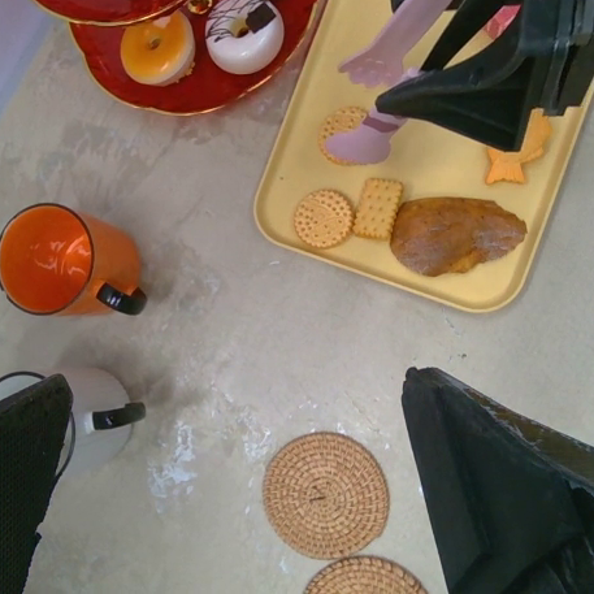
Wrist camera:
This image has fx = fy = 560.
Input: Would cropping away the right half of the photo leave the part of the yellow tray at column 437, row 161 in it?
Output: No
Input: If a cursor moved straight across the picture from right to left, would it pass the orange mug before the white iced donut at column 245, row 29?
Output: No
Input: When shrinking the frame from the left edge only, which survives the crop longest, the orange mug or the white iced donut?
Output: The white iced donut
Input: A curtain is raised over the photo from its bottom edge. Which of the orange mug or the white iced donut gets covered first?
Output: The orange mug
